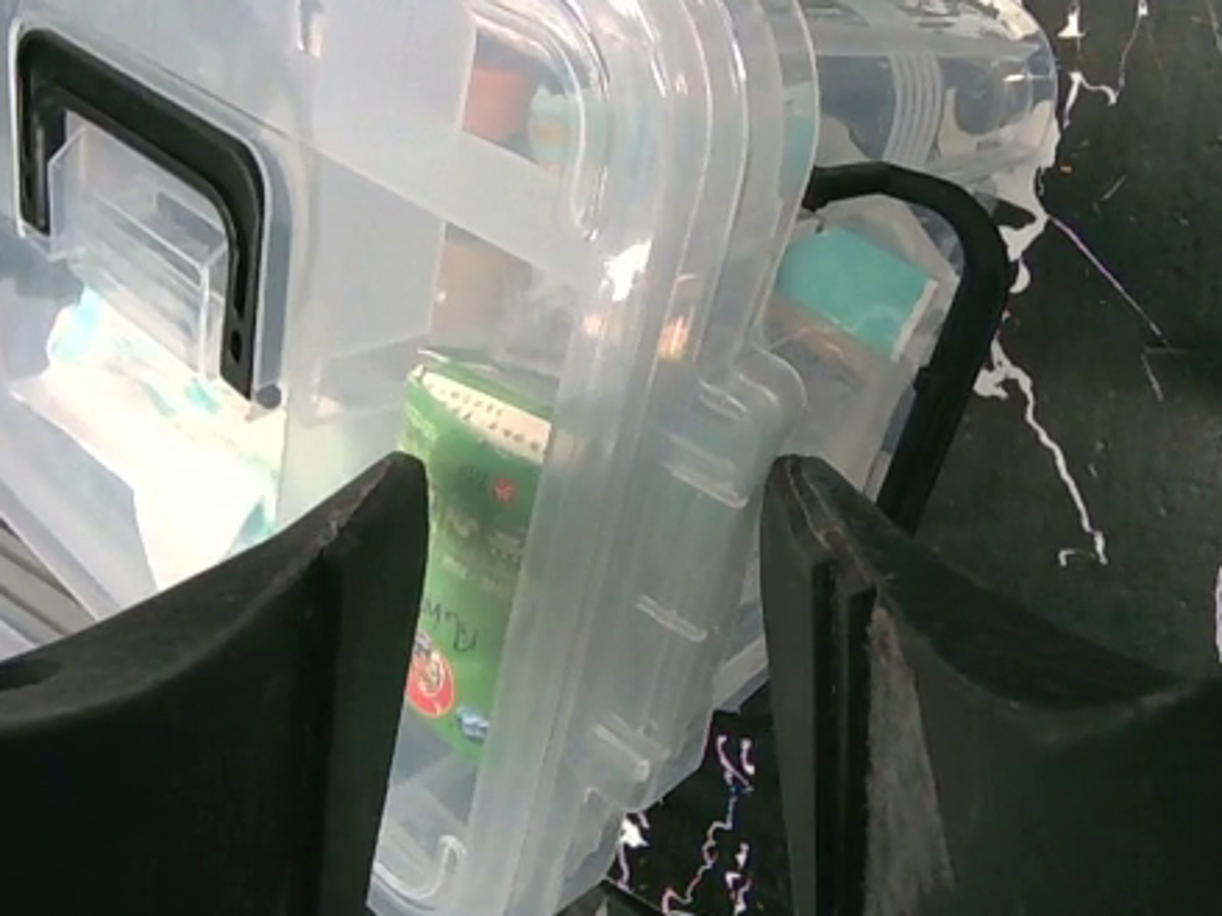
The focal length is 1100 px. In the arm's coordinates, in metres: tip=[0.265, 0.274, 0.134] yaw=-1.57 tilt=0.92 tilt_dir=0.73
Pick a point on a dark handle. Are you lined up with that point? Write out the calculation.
Dark handle: at (62, 82)
Spot straight below the gripper: (596, 473)
Gap right in the image ≈ -0.104 m
Gap up in the image ≈ 0.051 m
Image right, in the arm's axes = (cos(yaw), sin(yaw)) = (cos(-1.57), sin(-1.57)) = (0.001, -1.000)
Image up, in the arm's axes = (-sin(yaw), cos(yaw)) = (1.000, 0.001)
Move = gap right * image right + gap up * image up = -0.104 * (0.001, -1.000) + 0.051 * (1.000, 0.001) = (0.051, 0.104) m
Target = tip + move = (0.265, 0.274) + (0.051, 0.104) = (0.316, 0.378) m
Distance to move = sqrt(0.051^2 + 0.104^2) = 0.116 m
Lined up (within 0.02 m)? 0.116 >= 0.02, so no
